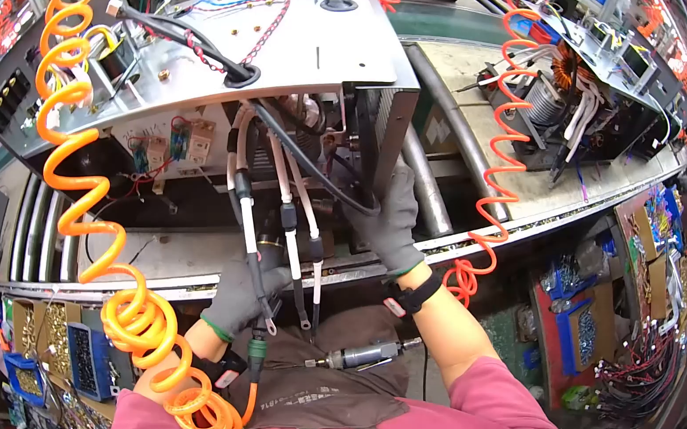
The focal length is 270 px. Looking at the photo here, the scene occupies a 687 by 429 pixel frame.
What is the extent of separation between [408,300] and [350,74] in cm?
28.1

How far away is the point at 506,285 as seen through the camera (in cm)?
108.1

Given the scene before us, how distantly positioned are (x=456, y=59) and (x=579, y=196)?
522mm

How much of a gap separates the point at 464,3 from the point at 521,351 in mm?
1676

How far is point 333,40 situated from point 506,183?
477mm

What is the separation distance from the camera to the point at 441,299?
1.070 ft

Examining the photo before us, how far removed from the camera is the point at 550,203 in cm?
48.1

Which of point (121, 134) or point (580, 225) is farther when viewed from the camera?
point (580, 225)

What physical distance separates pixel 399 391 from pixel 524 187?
49.9cm

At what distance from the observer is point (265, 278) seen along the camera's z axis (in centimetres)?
32.4

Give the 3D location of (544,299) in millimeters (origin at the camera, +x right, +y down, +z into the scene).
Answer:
(817, 347, 837)

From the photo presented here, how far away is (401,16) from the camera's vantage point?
0.726 m

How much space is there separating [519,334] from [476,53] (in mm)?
1201

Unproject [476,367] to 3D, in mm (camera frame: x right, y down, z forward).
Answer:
(154, 176, 248)

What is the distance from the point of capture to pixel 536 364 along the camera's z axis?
92.6 cm

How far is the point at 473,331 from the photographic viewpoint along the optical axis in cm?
29.9

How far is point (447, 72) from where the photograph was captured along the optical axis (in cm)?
63.5

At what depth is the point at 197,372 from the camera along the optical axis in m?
0.170

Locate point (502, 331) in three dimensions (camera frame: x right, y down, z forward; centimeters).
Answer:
(76.5, 56.2, 105.0)
